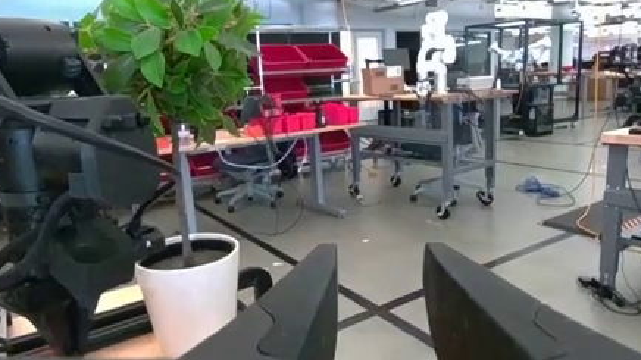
Q: is the camera less than 6 m away from pixel (x=477, y=243)
A: Yes.
Q: From this vantage point, how far off is pixel (x=624, y=63)? (Unit: m)
A: ~5.0 m.
Q: How much distance separates the camera from pixel (x=590, y=279)? (Unit: m)
A: ~2.4 m.
Q: Estimate depth: pixel (x=466, y=178). (Unit: m)
A: ~4.4 m.
